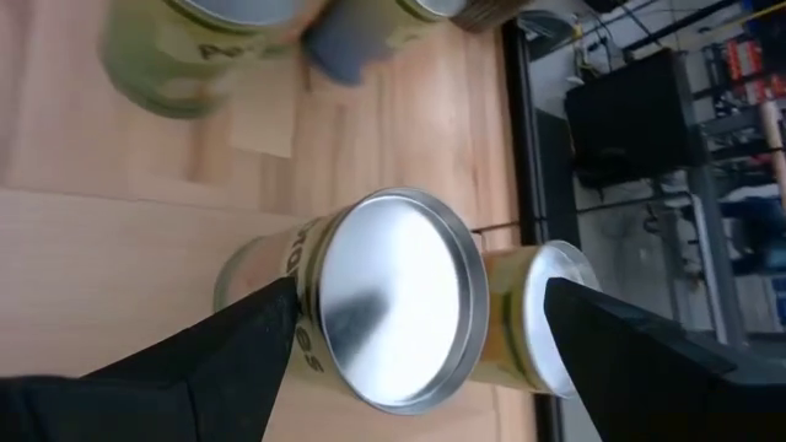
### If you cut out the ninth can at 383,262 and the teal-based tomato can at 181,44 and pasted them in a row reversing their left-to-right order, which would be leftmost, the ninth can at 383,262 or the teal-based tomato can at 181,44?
the ninth can

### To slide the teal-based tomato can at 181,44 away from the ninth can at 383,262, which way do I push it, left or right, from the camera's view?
left

